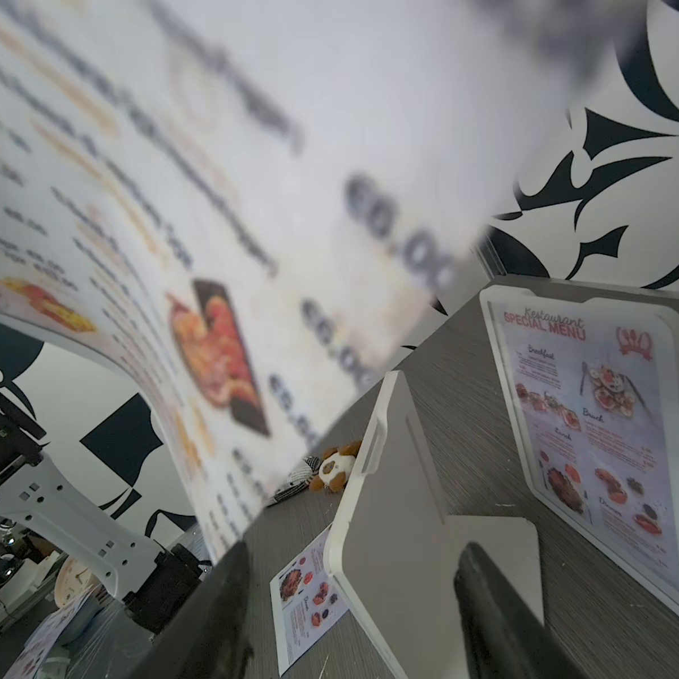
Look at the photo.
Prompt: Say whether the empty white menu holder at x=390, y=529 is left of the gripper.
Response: No.

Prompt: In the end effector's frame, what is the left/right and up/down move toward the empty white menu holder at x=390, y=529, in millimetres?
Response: You'd move 16 millimetres to the right and 147 millimetres down.

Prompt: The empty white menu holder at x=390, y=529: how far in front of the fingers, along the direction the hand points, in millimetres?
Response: 126 millimetres along the approach axis.

